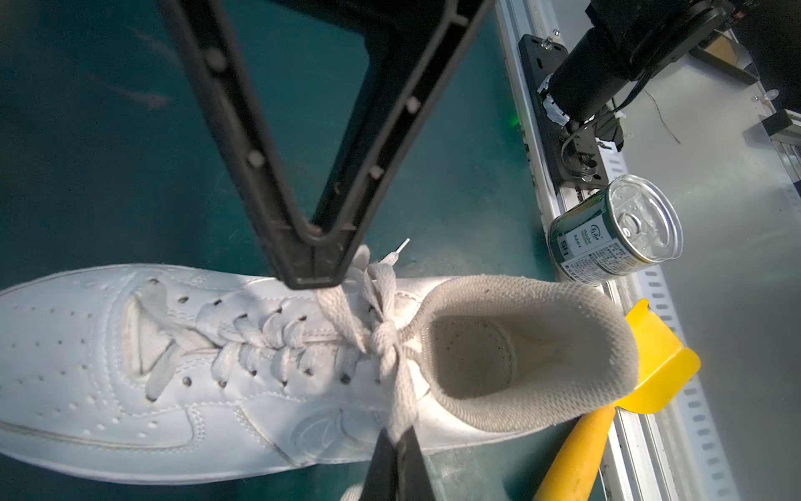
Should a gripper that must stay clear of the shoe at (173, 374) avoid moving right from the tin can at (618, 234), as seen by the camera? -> no
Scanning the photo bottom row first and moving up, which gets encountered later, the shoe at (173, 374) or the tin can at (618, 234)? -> the tin can
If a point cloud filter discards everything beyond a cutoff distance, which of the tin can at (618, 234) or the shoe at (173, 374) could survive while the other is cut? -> the shoe
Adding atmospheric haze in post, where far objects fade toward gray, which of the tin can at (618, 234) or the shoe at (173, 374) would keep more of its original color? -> the shoe
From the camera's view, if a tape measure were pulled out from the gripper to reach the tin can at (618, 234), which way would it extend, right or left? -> right
